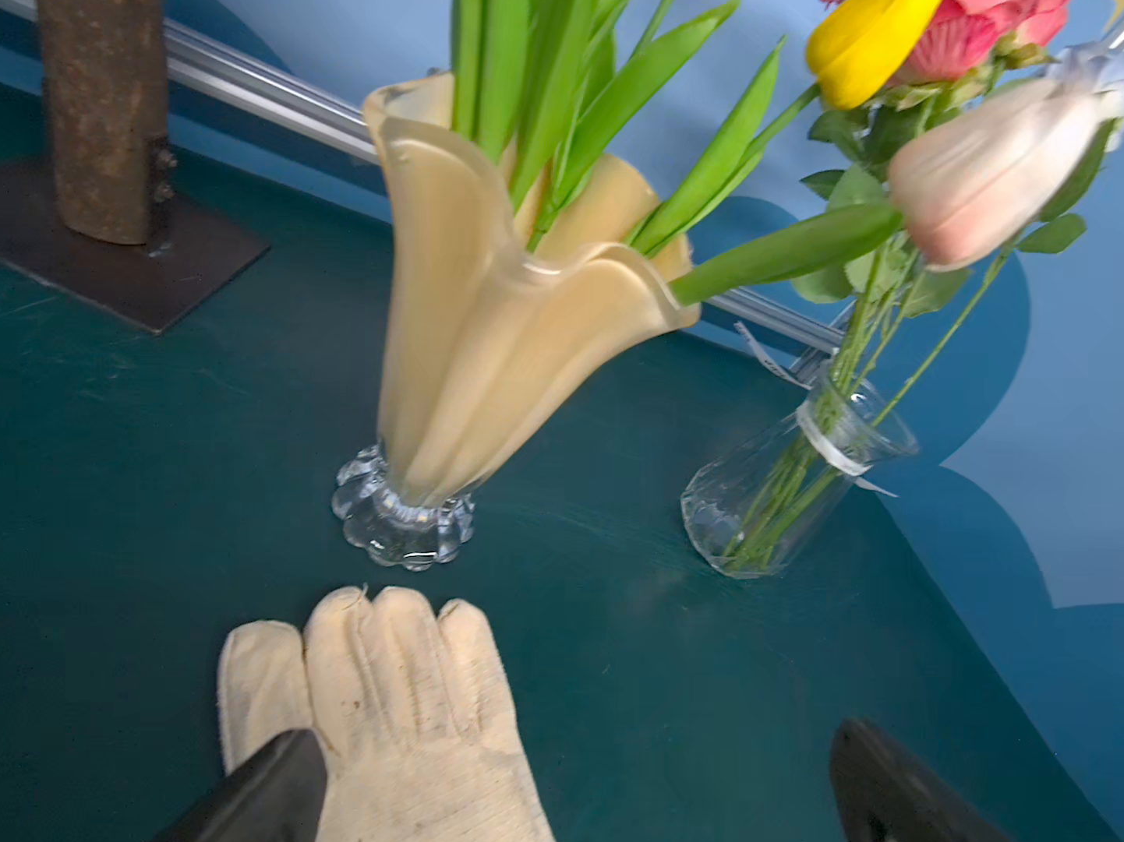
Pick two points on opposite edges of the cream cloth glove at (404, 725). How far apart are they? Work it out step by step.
Real size ≈ 13.5 cm
Opposite edges: (220, 725), (516, 725)
Size in the image = 516 - 220 = 296 px
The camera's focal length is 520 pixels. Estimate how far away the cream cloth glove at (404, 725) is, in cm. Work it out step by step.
Depth = focal length * real size / size in the image = 520 * 13.5 / 296 = 23.7 cm
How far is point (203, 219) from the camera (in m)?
0.39
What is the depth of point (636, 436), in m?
0.51
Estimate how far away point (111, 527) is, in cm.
24.8
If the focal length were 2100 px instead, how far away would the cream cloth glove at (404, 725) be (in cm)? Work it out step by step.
Depth = focal length * real size / size in the image = 2100 * 13.5 / 296 = 95.8 cm
